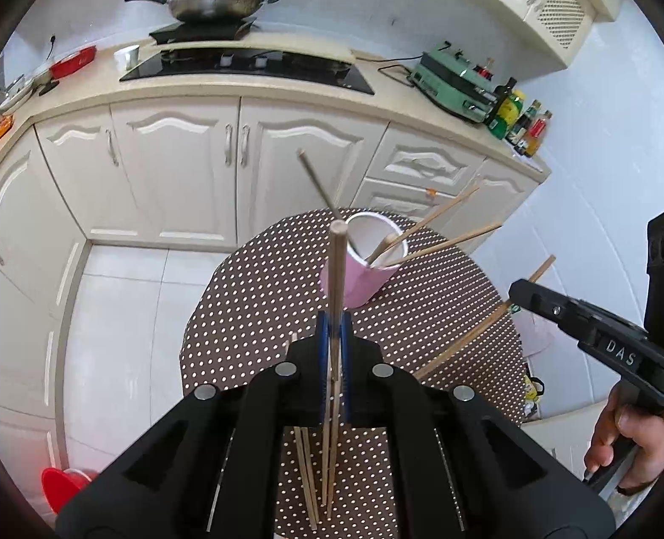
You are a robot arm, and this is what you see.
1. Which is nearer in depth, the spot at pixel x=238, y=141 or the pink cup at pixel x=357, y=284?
pink cup at pixel x=357, y=284
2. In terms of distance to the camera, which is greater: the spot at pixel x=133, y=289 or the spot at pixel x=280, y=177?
spot at pixel x=133, y=289
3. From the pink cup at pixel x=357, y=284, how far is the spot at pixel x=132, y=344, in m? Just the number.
0.976
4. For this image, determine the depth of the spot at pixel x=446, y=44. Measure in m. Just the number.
0.747
